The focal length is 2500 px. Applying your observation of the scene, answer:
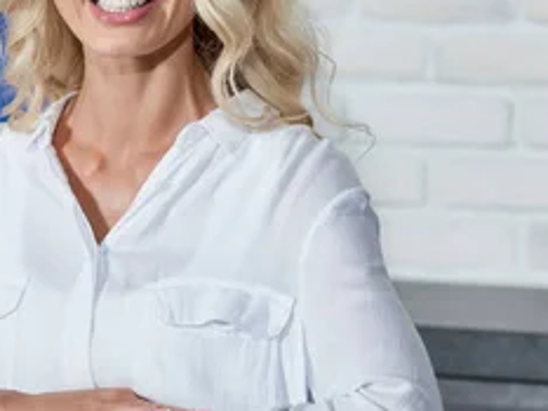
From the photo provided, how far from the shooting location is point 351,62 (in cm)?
358

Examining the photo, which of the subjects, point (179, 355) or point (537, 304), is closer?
point (179, 355)

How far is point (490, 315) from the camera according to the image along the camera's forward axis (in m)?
3.19

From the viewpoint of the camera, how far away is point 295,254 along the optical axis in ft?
8.43

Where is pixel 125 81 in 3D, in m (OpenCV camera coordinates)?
(-0.16, -0.13, 2.70)

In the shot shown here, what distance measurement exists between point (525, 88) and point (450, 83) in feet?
0.35

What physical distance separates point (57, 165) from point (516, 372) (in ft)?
2.25

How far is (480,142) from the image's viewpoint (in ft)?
11.5

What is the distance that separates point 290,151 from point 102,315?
261 mm

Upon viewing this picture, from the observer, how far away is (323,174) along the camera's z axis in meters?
2.59

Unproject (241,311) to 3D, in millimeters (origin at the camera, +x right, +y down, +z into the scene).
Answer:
(-34, 108, 2573)

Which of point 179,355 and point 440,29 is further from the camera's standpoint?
point 440,29

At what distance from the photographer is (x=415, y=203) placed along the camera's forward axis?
3.56 meters

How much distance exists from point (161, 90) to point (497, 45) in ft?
2.99

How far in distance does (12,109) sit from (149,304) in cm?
35

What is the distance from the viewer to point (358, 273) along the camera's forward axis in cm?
250

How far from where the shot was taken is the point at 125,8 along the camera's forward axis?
2647mm

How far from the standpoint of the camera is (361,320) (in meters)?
2.45

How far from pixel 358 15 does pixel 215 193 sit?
1001 millimetres

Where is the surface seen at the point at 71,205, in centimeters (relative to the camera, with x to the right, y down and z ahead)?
(-22, 0, 266)

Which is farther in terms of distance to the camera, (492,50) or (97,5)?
(492,50)
